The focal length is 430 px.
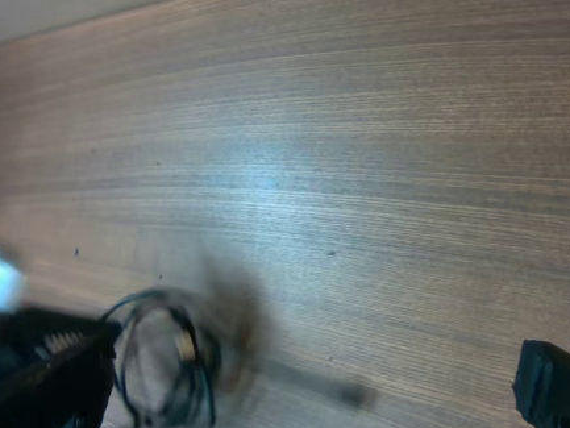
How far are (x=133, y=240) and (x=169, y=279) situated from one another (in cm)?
7.6

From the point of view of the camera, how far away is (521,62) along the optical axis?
0.977ft

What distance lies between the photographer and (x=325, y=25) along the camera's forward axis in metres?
0.398

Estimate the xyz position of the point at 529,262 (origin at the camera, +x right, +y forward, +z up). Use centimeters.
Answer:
(16.9, 28.1, -3.4)

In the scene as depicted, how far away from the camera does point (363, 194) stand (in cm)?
35.6

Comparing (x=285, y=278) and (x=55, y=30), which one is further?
(x=55, y=30)

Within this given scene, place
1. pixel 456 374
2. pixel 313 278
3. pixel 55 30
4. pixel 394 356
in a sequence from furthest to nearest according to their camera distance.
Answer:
pixel 55 30 > pixel 313 278 > pixel 394 356 > pixel 456 374

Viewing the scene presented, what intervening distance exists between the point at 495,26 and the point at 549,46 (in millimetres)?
43

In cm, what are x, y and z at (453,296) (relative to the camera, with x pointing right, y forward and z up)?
(12.5, 30.7, -6.1)

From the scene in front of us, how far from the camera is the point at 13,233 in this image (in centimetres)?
66.0

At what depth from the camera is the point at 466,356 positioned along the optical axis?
29.7cm

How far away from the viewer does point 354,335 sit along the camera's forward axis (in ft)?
1.136

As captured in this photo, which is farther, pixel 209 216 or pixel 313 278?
pixel 209 216

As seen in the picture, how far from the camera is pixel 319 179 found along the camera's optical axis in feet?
1.256

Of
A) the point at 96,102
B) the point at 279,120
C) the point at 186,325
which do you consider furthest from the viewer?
the point at 96,102

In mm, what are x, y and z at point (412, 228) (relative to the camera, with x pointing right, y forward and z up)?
(101, 330, -11)

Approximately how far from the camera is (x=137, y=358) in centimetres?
48.2

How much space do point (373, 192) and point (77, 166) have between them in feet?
1.408

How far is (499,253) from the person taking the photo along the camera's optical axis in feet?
0.960

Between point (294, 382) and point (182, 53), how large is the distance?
38.2cm

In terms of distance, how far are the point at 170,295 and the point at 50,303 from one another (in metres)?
0.222

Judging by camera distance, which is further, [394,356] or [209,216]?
[209,216]

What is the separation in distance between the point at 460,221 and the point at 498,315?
0.234 feet
